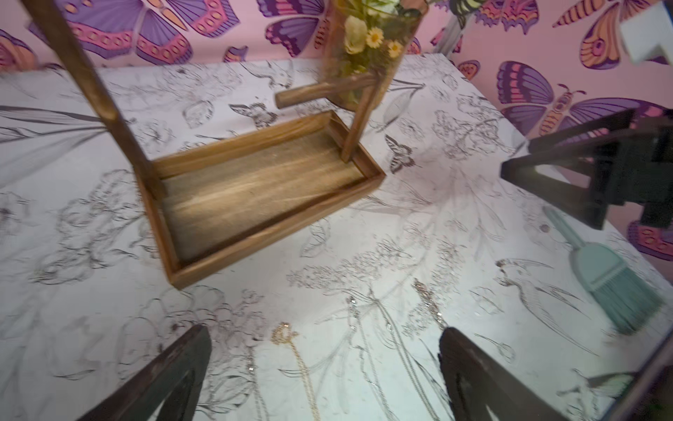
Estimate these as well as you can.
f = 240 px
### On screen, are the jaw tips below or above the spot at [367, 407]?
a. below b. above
b. above

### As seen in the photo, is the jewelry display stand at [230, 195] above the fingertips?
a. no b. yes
b. yes

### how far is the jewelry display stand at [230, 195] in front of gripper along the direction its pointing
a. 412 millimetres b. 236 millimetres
b. 236 millimetres

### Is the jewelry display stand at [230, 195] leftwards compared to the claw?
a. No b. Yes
b. Yes

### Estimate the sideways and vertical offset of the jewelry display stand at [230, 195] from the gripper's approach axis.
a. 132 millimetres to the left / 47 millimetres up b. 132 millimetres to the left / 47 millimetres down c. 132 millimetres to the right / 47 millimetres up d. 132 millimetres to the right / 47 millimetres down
b. 132 millimetres to the left / 47 millimetres down

